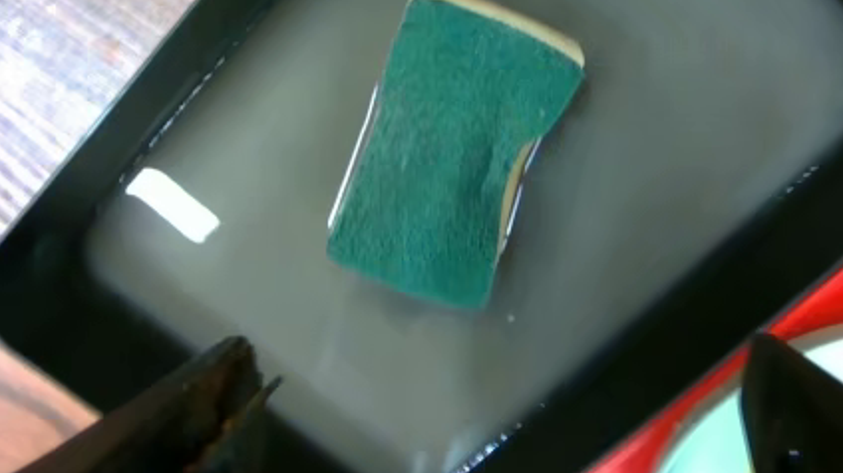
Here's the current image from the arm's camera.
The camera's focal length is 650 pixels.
- the green sponge width, estimated: 0.05 meters
- the green sponge tip-to-tip length: 0.09 meters
- the green sponge z distance from camera: 0.19 meters
